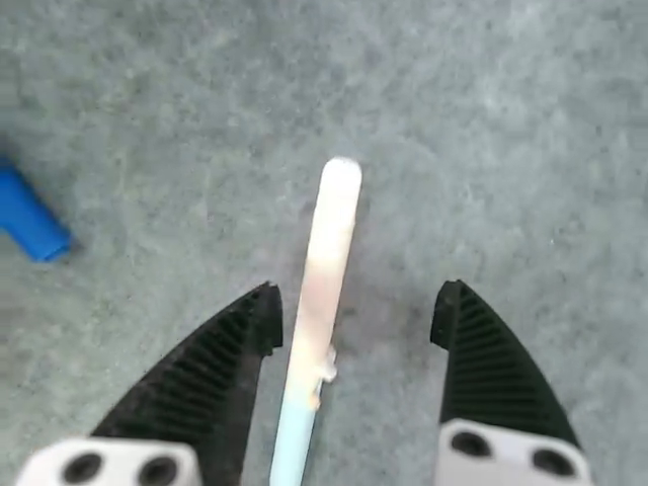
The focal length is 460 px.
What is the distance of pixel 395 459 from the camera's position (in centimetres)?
17.6

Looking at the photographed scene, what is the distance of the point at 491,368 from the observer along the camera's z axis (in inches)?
3.66

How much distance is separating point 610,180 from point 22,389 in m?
0.20

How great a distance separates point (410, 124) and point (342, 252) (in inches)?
1.63

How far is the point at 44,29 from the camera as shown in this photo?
115 millimetres

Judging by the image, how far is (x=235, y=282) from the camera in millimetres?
145

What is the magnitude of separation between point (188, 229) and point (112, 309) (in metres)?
0.04

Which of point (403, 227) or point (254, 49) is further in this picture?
point (403, 227)

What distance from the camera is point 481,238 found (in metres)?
0.14

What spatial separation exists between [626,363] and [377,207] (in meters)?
0.11

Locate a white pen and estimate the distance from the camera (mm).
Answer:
(325, 274), 138 mm

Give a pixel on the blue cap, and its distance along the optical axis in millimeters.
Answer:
[30, 218], 126 millimeters

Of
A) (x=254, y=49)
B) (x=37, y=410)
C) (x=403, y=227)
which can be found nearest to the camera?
(x=254, y=49)

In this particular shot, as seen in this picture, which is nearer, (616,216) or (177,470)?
(177,470)

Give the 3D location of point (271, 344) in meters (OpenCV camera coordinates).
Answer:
(-0.013, 0.029, 0.124)

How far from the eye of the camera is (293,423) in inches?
6.25

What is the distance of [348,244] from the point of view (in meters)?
0.14

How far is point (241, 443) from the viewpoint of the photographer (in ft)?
0.31

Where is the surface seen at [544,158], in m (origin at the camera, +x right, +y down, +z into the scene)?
(0.065, -0.023, 0.133)
